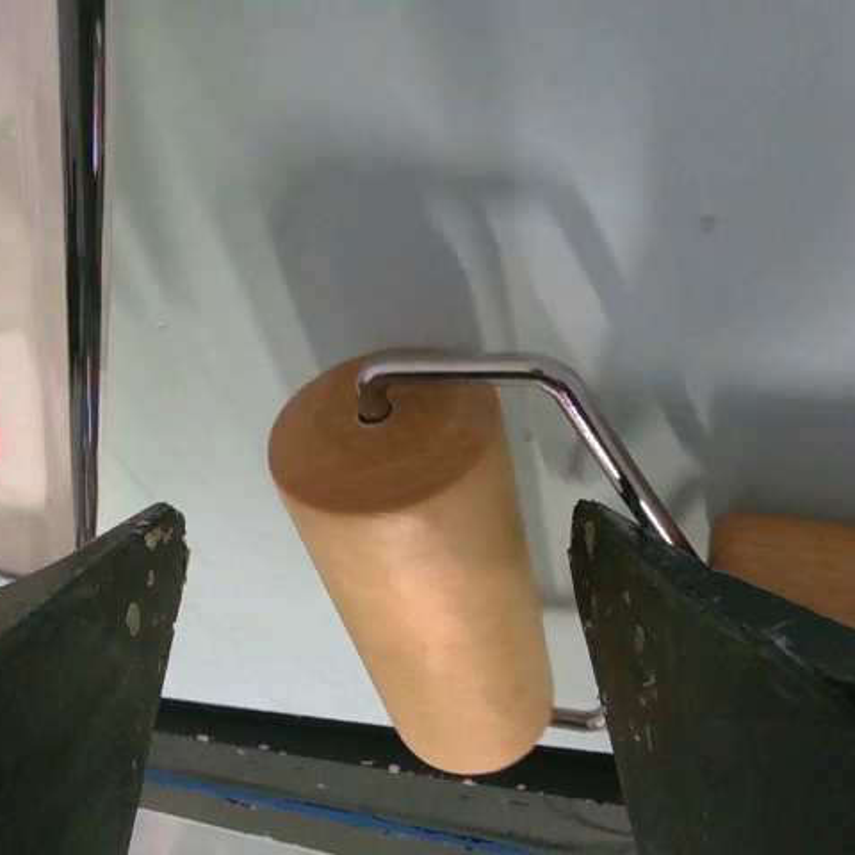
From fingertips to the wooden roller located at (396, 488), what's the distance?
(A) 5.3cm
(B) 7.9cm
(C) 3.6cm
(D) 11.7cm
C
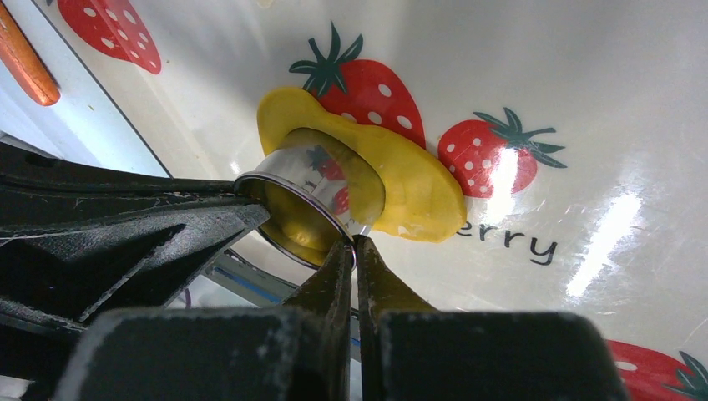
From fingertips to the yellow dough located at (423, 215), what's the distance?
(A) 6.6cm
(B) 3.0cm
B
